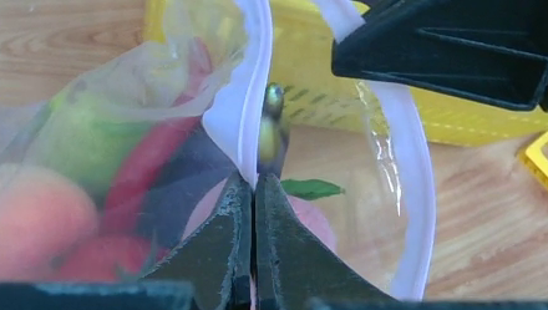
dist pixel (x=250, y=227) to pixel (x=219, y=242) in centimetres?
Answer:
1.6 cm
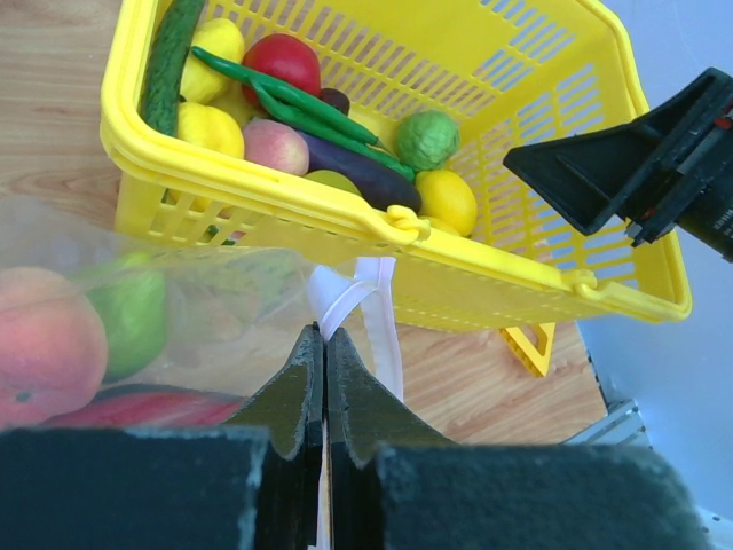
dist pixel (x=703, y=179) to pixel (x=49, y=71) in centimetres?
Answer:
48.8 cm
